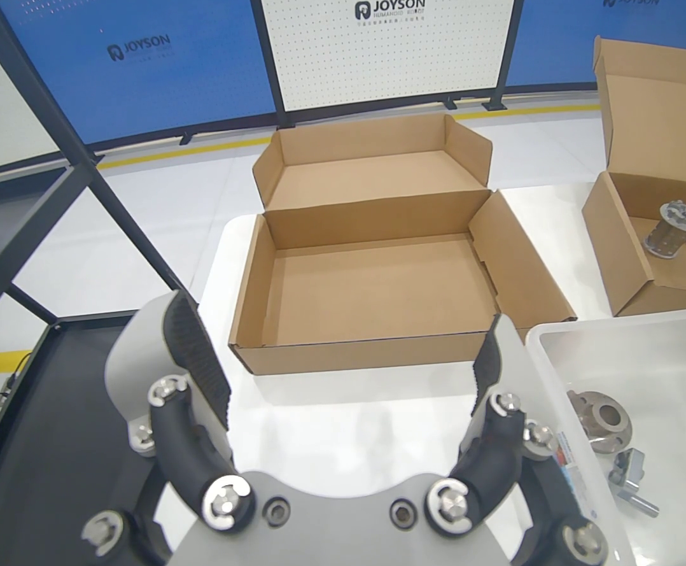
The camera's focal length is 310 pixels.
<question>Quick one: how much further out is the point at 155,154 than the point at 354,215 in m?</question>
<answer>1.54</answer>
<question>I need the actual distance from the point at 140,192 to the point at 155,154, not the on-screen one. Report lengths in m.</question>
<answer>0.47</answer>
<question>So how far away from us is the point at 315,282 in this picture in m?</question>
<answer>0.41</answer>
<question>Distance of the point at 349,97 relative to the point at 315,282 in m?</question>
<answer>1.90</answer>
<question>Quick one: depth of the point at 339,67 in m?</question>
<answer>1.81</answer>
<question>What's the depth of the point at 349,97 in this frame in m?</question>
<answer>1.93</answer>
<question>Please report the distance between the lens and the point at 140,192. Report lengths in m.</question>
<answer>1.66</answer>
